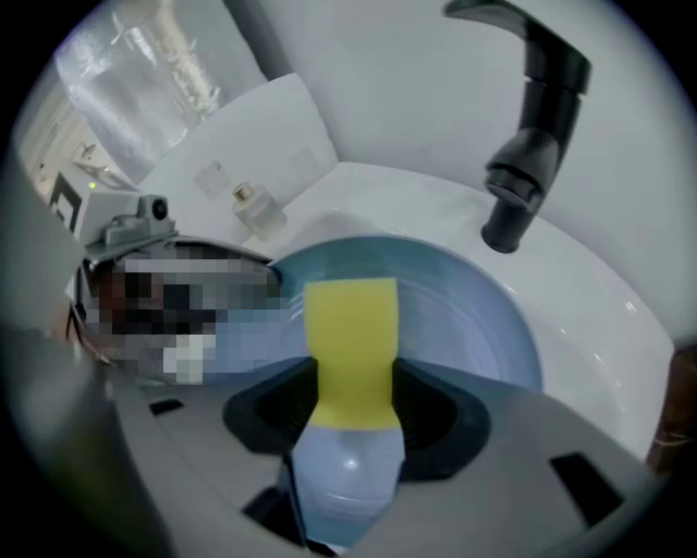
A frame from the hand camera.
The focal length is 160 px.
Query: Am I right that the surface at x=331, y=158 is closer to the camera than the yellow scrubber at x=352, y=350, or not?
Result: nope
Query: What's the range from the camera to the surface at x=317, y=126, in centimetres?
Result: approximately 27.2 centimetres
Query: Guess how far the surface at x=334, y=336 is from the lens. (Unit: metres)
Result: approximately 0.096 metres
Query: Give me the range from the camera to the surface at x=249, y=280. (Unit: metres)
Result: approximately 0.090 metres
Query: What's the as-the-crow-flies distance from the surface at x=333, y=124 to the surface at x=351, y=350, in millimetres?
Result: approximately 411 millimetres
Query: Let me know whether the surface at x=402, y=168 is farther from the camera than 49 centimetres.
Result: nope
